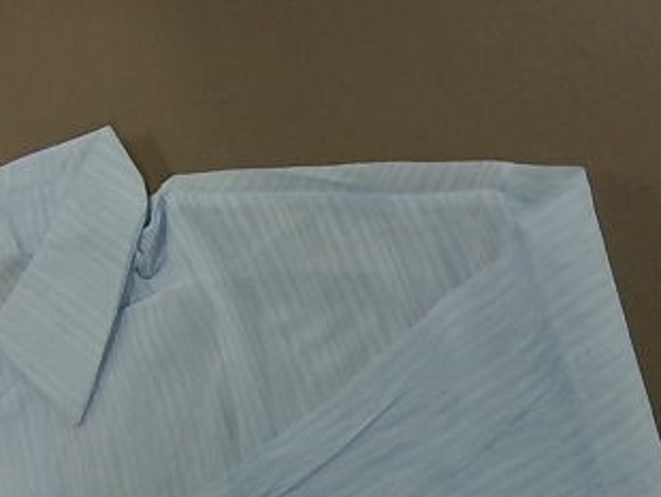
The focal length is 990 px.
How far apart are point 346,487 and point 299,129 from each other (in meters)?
0.144

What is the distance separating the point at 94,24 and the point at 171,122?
63 millimetres

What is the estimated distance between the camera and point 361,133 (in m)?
0.392

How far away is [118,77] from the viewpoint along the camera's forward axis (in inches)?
17.37

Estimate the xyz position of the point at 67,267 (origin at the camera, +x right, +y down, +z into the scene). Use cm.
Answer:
(-11.4, 0.9, 43.4)

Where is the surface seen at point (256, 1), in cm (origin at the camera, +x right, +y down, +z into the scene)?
(-3.0, -10.3, 41.9)

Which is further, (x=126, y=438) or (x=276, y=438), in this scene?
(x=126, y=438)

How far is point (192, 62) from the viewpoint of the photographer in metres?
0.427

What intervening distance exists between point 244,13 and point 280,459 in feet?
0.608

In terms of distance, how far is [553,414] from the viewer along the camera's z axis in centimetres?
34.1

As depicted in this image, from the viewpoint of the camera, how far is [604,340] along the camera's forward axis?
32.6 cm

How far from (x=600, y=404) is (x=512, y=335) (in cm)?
4.3

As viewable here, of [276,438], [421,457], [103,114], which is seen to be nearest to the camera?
[421,457]

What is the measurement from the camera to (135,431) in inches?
16.29

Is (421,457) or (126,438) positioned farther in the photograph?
(126,438)

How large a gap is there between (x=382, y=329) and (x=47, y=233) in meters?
0.162

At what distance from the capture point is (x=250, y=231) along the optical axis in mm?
404

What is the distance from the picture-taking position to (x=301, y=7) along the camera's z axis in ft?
1.344

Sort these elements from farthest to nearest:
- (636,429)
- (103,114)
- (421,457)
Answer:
(103,114), (421,457), (636,429)

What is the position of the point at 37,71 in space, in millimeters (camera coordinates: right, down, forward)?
(-133, -80, 459)

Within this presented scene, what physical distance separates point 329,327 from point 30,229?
151mm

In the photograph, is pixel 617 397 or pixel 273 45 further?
pixel 273 45

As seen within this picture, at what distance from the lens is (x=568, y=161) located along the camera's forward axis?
35.7cm
